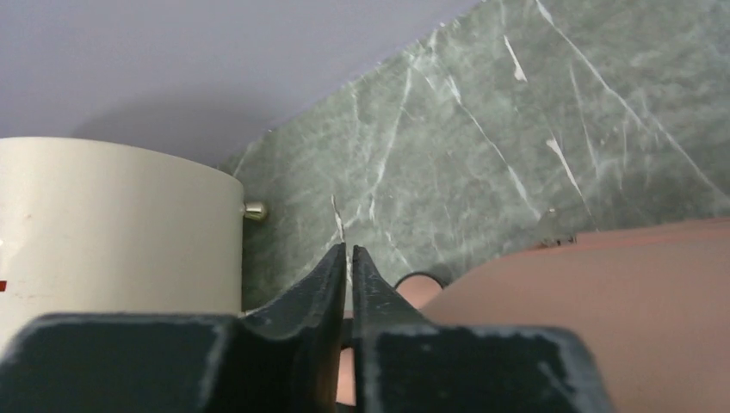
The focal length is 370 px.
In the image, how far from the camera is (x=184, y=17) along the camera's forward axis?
0.308 metres

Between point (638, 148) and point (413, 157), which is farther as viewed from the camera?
point (413, 157)

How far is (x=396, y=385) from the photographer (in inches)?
1.19

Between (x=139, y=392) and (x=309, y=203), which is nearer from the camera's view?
(x=139, y=392)

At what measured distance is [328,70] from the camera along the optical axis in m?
0.405

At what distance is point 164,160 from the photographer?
31.5 cm

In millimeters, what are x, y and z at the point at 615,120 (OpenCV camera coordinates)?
(200, -70, 293)

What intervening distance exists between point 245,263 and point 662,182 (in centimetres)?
42.5

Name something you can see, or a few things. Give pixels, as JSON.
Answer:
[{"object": "pink shell", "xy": [619, 292]}]

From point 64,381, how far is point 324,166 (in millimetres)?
402

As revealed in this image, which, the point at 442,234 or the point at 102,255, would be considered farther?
the point at 442,234

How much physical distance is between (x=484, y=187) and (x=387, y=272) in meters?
0.124

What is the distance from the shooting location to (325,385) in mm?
70

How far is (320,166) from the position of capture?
428 mm

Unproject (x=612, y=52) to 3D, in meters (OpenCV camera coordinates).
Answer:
(0.203, -0.128, 0.300)

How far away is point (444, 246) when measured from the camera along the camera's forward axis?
13.64 inches

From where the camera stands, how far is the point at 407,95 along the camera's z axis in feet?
1.267

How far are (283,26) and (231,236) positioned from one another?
0.210 meters
